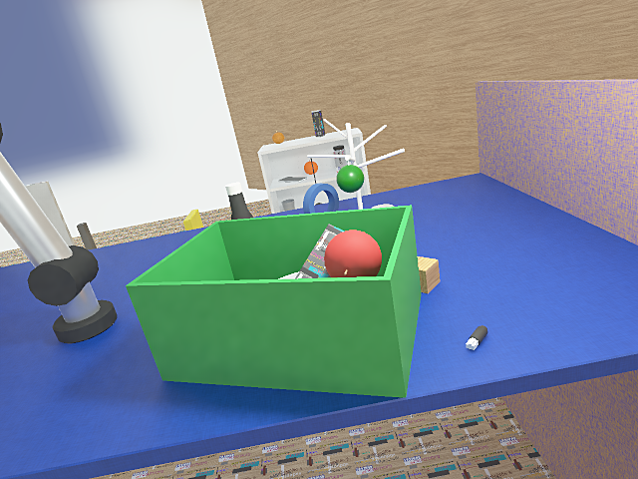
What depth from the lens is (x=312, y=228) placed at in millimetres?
761

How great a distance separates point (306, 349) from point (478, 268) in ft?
1.39

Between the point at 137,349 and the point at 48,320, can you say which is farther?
the point at 48,320

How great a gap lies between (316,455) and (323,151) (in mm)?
1496

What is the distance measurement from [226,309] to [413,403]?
0.890 ft

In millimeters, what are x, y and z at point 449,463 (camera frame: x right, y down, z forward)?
(440, 756, 1417)

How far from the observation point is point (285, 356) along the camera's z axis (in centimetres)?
56.5

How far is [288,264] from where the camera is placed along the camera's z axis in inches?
31.82

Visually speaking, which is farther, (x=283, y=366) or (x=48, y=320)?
(x=48, y=320)

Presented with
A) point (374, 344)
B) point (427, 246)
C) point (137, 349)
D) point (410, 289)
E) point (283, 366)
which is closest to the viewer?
point (374, 344)

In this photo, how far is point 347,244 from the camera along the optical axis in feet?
1.87

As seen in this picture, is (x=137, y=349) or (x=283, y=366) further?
(x=137, y=349)

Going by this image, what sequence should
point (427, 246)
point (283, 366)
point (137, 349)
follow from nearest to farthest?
point (283, 366) → point (137, 349) → point (427, 246)

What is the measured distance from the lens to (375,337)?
0.51 metres

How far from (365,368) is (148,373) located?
1.230 ft

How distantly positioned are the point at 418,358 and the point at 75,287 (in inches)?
25.07

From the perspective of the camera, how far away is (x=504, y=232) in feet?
3.08

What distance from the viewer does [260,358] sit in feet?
1.90

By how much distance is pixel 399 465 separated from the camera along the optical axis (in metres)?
1.44

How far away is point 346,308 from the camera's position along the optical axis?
50.6cm

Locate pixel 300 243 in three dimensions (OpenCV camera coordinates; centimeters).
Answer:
(-3.4, 0.8, 78.2)

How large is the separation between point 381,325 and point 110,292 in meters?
0.79

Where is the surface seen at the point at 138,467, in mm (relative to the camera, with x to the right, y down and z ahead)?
(-234, 294, 541)
